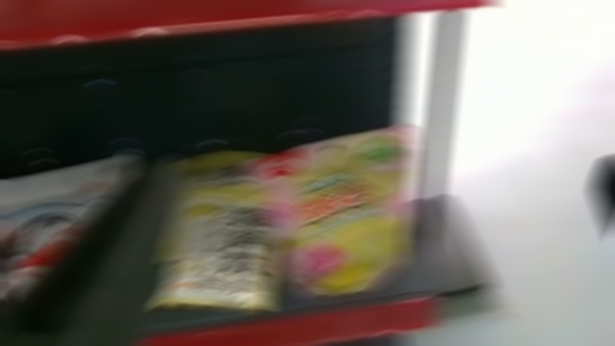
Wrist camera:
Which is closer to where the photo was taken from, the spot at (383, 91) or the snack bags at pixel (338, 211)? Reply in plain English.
Checking the spot at (383, 91) against the snack bags at pixel (338, 211), the one with less depth is the snack bags at pixel (338, 211).
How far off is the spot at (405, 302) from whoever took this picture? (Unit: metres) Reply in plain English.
The scene depth at the spot at (405, 302) is 0.65m.
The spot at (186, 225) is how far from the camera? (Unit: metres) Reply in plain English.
In this image, the depth of the spot at (186, 225) is roughly 0.72m.
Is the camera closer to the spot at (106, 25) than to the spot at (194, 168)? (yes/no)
Yes.
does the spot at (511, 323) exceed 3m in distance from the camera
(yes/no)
No.
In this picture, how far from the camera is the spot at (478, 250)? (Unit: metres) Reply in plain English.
Measured from the camera, the spot at (478, 250) is 1.38m away.
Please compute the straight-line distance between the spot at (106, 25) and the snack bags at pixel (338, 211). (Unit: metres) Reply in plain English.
A straight line from the spot at (106, 25) to the snack bags at pixel (338, 211) would be 0.32m long.
